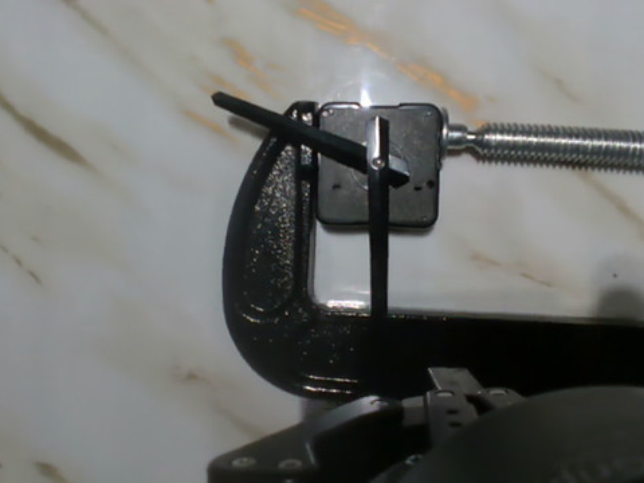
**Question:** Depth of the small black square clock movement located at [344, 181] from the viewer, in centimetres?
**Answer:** 27.0cm

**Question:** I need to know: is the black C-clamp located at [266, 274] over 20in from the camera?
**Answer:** no

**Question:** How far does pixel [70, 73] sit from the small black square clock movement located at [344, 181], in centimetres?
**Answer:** 14.8cm

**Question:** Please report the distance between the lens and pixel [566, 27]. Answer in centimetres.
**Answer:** 28.6cm

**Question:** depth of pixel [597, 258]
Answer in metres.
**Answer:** 0.288m

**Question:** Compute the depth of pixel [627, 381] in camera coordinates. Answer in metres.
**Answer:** 0.277m

